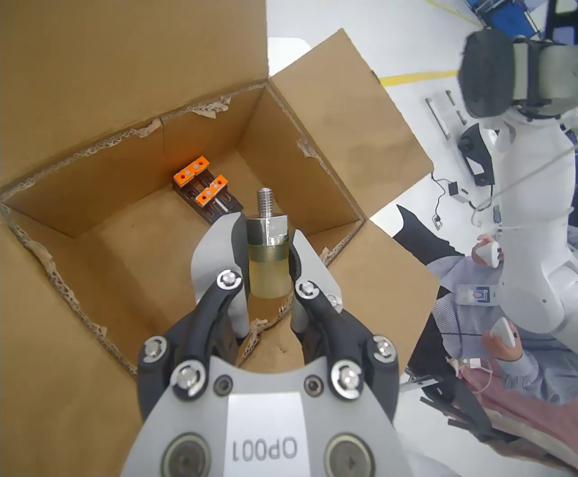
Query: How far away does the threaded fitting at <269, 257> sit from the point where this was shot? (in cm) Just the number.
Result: 11.4
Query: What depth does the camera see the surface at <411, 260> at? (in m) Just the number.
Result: 0.273
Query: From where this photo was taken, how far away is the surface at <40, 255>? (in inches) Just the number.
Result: 6.0
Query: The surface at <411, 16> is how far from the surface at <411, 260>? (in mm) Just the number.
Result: 4145
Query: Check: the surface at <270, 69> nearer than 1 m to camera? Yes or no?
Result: yes
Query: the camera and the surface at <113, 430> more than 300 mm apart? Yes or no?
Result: no
